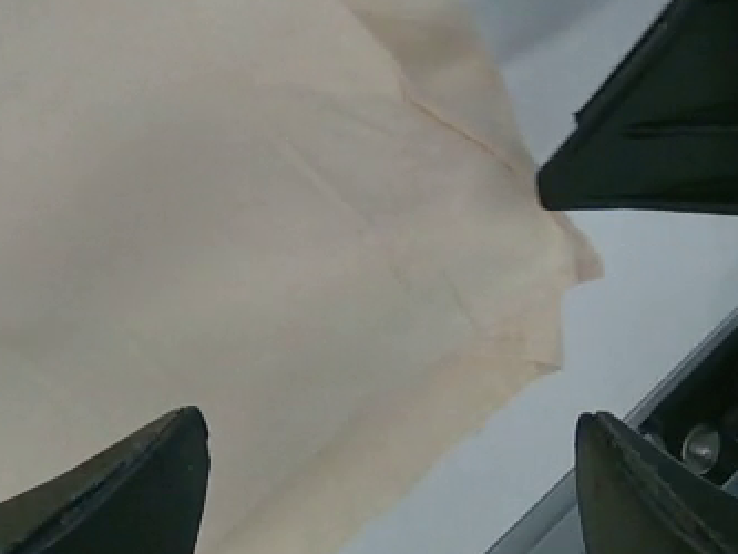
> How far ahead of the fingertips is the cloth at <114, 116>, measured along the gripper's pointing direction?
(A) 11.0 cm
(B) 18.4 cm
(B) 18.4 cm
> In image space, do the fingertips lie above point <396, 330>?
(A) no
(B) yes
(A) no
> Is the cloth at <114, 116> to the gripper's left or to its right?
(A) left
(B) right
(A) left
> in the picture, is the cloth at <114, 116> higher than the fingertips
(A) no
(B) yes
(B) yes
